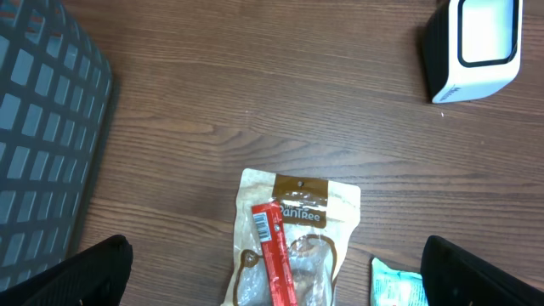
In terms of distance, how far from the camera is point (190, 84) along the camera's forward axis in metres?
0.39

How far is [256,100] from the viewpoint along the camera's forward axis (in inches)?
15.09

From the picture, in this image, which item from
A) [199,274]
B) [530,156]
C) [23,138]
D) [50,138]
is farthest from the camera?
[530,156]

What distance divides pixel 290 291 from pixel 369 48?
1.124ft

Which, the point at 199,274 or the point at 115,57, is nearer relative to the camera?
the point at 199,274

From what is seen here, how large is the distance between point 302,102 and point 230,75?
4.24 inches

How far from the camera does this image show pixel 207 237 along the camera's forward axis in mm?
350

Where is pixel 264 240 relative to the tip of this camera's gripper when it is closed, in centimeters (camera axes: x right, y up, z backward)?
(-0.9, -6.6, -22.3)

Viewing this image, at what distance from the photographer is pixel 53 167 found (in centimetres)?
26.0

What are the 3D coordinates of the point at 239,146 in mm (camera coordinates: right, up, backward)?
(-46, 10, -372)

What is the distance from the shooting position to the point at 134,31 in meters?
0.40

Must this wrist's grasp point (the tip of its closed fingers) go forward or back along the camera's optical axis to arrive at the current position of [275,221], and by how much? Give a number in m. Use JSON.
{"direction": "forward", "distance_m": 0.227}

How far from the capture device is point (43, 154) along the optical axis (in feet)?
0.80

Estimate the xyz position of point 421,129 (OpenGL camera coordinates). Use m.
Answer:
(0.204, 0.034, -0.379)

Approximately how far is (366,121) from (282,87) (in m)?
0.13

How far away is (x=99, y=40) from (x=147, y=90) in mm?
109

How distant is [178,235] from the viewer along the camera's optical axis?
350 millimetres

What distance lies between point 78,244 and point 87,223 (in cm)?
2.6

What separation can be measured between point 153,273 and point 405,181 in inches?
13.58

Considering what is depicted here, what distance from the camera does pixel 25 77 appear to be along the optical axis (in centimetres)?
21.5

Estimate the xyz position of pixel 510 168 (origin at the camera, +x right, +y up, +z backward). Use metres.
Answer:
(0.323, -0.020, -0.372)

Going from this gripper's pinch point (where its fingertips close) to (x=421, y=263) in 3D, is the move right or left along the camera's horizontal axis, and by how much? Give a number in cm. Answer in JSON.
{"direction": "right", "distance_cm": 4.9}

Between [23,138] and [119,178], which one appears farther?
[119,178]

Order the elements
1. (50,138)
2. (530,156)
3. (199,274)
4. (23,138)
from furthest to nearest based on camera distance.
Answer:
1. (530,156)
2. (199,274)
3. (50,138)
4. (23,138)

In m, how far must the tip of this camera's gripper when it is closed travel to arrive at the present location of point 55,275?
0.06

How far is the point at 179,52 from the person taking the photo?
0.39 m

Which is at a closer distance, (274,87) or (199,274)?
(199,274)
